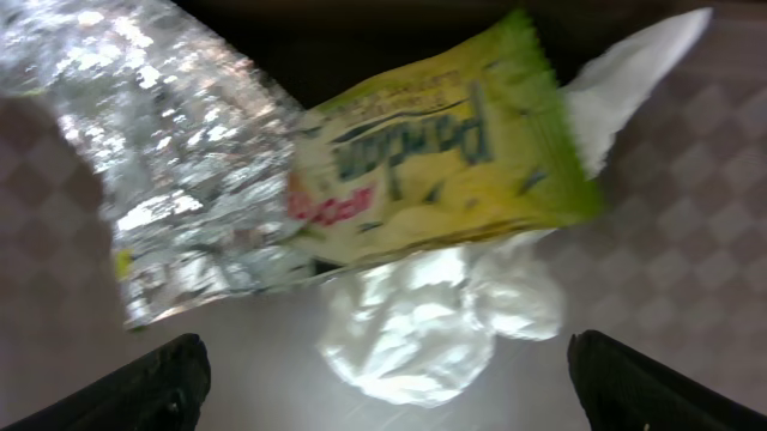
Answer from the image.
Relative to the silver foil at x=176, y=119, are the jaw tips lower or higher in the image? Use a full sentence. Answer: The jaw tips are lower in the image.
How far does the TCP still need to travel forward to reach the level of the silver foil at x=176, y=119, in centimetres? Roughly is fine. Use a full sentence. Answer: To be level with the silver foil at x=176, y=119, the gripper must still advance 3 centimetres.
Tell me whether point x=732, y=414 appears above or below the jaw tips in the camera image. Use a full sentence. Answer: In the camera image, point x=732, y=414 is below the jaw tips.
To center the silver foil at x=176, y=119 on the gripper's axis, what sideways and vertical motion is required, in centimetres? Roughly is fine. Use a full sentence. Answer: In the gripper's own frame, pointing the fingers straight at the silver foil at x=176, y=119 calls for a shift of 5 centimetres left and 5 centimetres up.
